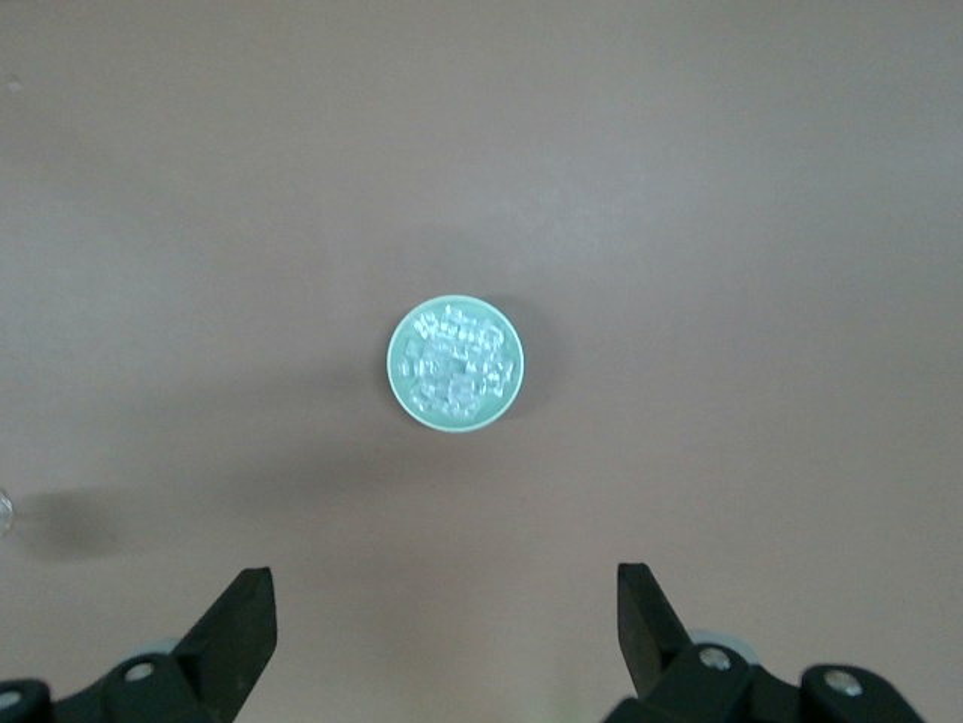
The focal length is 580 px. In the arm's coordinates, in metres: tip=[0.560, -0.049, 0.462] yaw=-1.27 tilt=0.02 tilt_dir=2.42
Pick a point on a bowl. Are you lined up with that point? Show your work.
Bowl: at (456, 362)
Going straight down, the gripper lands at: (476, 369)
Error right in the picture: about -0.020 m
Error up in the picture: about 0.007 m
Picture right, in the arm's axes = (cos(yaw), sin(yaw)) = (cos(-1.27), sin(-1.27)) = (0.296, -0.955)
Picture up, in the arm's axes = (-sin(yaw), cos(yaw)) = (0.955, 0.296)
Move = error right * picture right + error up * picture up = -0.020 * (0.296, -0.955) + 0.007 * (0.955, 0.296) = (0.001, 0.021) m
Target = tip + move = (0.560, -0.049) + (0.001, 0.021) = (0.561, -0.028) m
Distance to move = sqrt(0.001^2 + 0.021^2) = 0.021 m
Lined up (within 0.02 m)? 0.021 >= 0.02, so no
